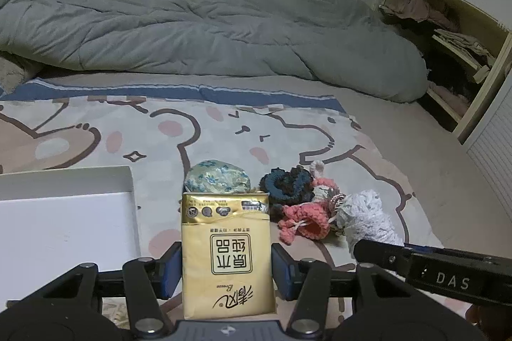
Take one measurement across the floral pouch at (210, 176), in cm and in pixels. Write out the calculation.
Real size ~ 9.1 cm
Edge pixels: (185, 176), (248, 176)
Apparent size = 248 - 185 = 63 px
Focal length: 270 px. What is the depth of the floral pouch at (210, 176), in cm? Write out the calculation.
Depth = focal length * real size / apparent size = 270 * 9.1 / 63 = 39.0 cm
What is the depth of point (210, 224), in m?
0.139
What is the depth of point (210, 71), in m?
0.664
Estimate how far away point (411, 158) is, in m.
0.635
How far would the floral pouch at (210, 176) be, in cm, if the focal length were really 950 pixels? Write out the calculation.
Depth = focal length * real size / apparent size = 950 * 9.1 / 63 = 137.2 cm
